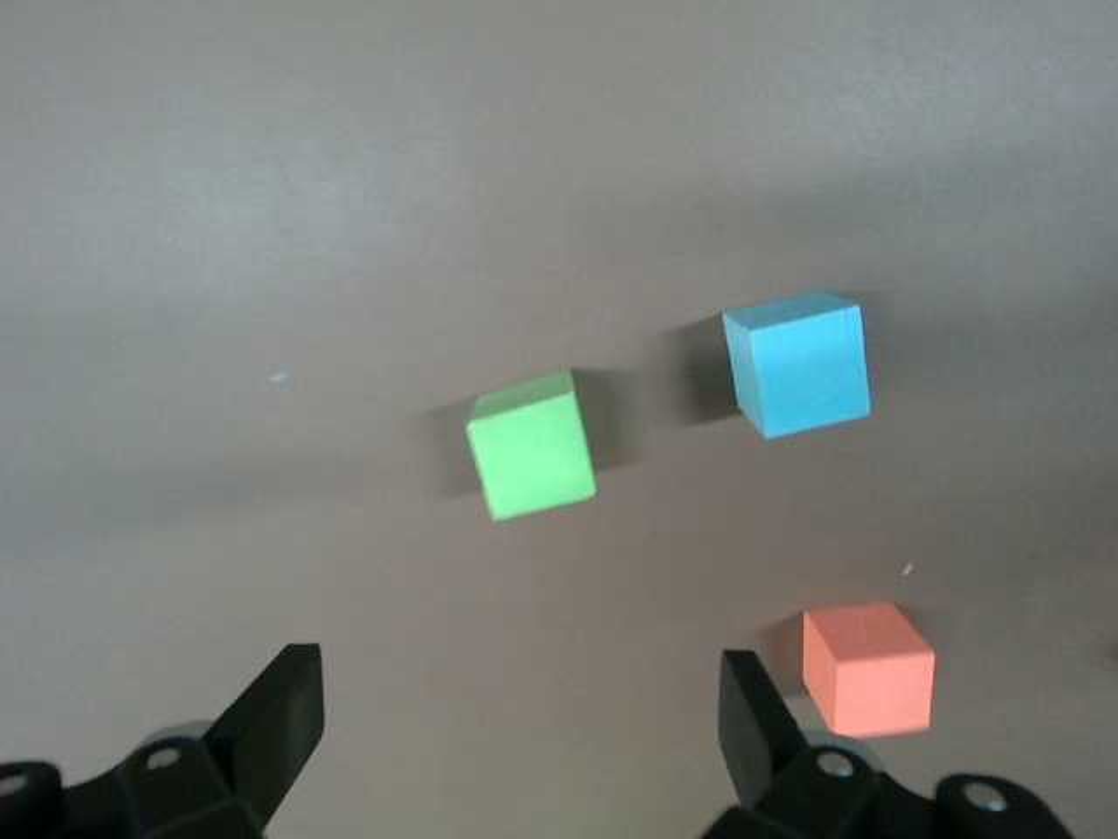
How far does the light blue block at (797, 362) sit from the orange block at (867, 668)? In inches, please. 8.1
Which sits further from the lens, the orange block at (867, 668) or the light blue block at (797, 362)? orange block
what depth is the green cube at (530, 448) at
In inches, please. 14.4
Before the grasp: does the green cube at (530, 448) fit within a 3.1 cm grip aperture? no
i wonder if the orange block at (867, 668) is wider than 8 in no
